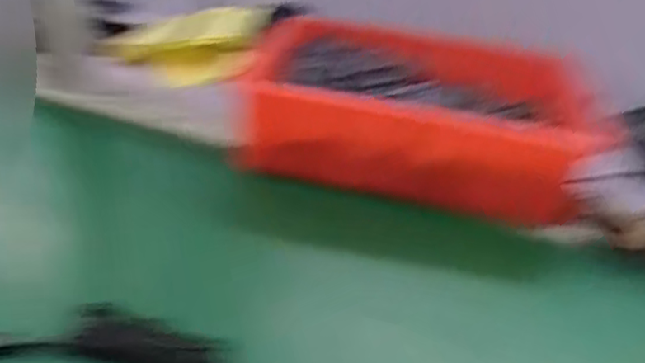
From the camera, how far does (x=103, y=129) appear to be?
0.557m

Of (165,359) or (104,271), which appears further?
(104,271)

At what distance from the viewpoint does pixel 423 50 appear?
0.596m

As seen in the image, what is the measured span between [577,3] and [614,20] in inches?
4.71

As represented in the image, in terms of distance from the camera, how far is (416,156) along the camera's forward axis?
19.63 inches

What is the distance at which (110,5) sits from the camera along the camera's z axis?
759 millimetres

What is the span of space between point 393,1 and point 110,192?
974 mm

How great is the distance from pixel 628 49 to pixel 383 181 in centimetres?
150.8

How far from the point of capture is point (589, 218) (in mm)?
501

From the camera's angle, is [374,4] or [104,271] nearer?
[104,271]

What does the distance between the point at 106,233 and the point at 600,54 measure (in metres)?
1.629

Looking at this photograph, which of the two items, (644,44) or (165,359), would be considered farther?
(644,44)

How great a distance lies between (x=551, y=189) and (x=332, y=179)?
17.9 cm

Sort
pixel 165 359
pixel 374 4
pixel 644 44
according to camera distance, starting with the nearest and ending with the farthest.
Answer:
pixel 165 359
pixel 374 4
pixel 644 44

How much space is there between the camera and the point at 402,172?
515mm

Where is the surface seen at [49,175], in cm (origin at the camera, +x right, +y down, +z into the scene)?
(-22.5, -0.5, 50.1)

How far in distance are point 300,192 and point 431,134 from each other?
13.7 cm

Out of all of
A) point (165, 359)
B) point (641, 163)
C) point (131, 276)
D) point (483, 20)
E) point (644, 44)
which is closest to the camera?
point (165, 359)

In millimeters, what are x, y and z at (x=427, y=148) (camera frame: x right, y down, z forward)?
(85, -26, 491)

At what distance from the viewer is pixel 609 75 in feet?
5.888

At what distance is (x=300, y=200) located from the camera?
558mm

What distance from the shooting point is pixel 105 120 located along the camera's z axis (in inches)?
23.15

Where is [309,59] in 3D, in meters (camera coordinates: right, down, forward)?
(-0.012, -0.119, 0.594)
